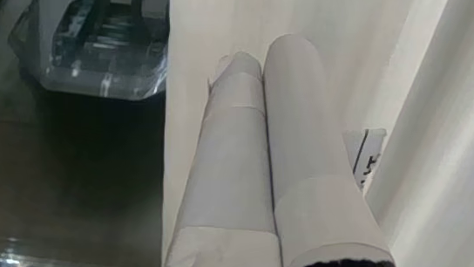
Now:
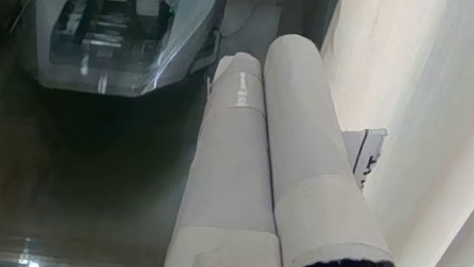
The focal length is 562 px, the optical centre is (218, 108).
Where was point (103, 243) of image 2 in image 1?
[38, 241]
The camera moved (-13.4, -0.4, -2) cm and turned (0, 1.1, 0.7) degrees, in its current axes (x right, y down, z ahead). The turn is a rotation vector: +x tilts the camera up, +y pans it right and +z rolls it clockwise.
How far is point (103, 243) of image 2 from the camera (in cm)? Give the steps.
Match in image 1: (38, 241)
Lens distortion: small
Corrected for the turn = (38, 241) rotated by (0, -1.1, -0.7) degrees = (28, 244)
Parallax in x = 28 - 103 = -75 px
Pixels from centre = 28 - 218 = -190 px
Depth = (focal length * move right - pixels from centre * move ahead) / parallax = (562 * (-13.4) - (-190) * (-2)) / (-75) = (-7530.8 - 380) / (-75) = -7910.8 / (-75) = 105.5 cm
